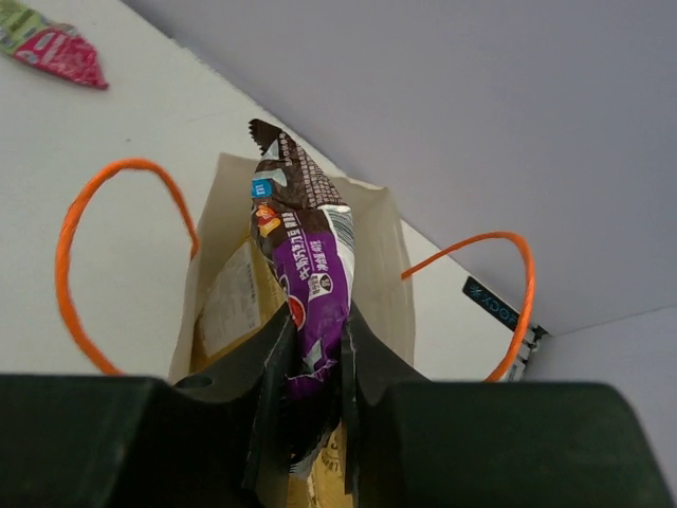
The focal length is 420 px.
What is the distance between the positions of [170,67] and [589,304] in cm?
66.4

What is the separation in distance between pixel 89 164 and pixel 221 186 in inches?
12.91

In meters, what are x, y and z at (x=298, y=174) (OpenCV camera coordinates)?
(-0.014, -0.031, 0.147)

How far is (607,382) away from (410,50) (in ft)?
1.487

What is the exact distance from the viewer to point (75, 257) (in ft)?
1.452

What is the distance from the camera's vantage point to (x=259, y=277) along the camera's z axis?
0.875 ft

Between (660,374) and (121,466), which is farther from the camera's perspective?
(660,374)

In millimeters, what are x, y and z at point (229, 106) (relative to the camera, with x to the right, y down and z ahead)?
(-155, -218, 584)

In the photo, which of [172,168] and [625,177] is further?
[172,168]

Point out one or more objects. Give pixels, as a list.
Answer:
- orange cord handles [62,254]

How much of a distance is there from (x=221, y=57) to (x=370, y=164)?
260 mm

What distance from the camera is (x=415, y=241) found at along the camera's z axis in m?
0.614

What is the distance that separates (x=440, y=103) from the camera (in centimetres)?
46.0

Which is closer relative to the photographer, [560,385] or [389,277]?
[560,385]

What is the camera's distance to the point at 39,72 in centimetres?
50.3

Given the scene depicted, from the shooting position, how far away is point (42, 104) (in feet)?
1.608

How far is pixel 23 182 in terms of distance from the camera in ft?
1.480

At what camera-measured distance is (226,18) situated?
525mm
